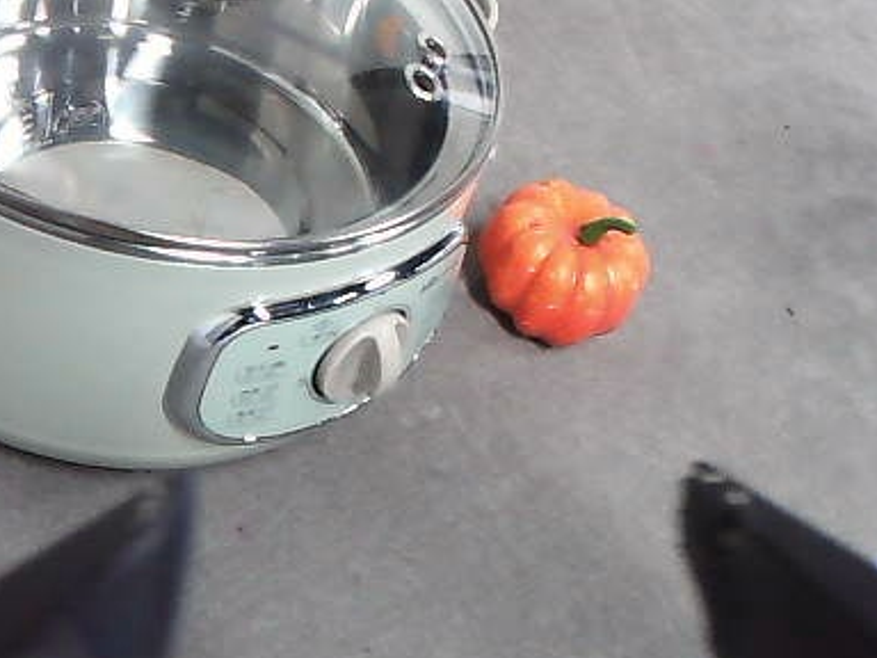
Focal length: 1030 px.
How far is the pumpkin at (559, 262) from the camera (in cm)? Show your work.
True size ≈ 8.1 cm
Opposite edges: (491, 217), (630, 309)
Size in the image = √((630 - 491)² + (309 - 217)²) = 167 px
Distance from the camera = focal length · true size / size in the image = 1030 · 8.1 / 167 = 50.0 cm
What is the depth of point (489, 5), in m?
0.467
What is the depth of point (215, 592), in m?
0.375
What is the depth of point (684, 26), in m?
0.765
